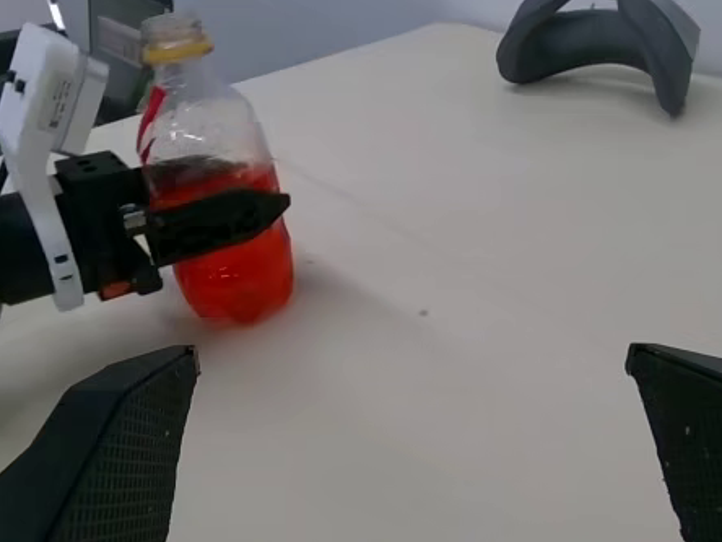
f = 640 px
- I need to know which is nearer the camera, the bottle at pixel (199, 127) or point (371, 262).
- The bottle at pixel (199, 127).
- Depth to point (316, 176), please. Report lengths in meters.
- 0.505 m.
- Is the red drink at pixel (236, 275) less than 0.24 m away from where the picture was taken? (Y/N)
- N.
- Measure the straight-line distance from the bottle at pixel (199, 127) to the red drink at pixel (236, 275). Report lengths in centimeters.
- 7.7 cm.
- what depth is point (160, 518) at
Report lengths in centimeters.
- 8.2 cm.
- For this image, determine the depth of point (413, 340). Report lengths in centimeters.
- 32.6 cm.
